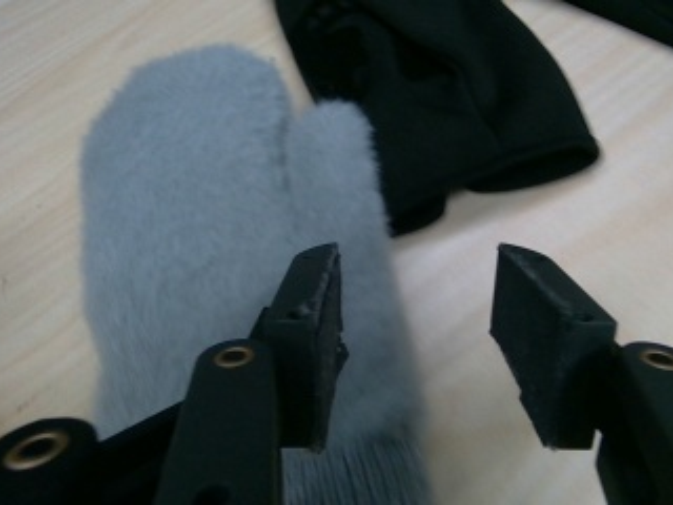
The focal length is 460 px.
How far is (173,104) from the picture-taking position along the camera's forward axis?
20.5 centimetres

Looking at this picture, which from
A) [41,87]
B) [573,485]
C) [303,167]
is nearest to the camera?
[573,485]

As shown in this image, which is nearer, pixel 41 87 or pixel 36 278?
pixel 36 278

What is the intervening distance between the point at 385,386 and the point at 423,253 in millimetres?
49

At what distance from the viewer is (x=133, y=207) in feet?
0.607

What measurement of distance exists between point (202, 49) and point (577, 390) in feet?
0.703

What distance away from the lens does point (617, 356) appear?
65mm

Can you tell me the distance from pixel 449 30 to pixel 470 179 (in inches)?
2.91

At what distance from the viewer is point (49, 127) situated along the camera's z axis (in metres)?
0.223

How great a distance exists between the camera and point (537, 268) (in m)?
0.085

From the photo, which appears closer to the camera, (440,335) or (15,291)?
(440,335)

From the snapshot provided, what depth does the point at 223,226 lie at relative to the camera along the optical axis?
0.170 metres

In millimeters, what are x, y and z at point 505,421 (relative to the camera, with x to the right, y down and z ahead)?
(49, 49, 129)

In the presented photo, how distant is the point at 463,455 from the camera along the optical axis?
127 mm

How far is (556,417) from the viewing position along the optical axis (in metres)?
0.073

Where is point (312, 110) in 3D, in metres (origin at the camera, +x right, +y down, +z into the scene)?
(-0.009, -0.057, 0.185)

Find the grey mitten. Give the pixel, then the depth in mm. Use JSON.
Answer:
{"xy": [186, 209], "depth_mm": 177}

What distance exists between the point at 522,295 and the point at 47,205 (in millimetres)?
197
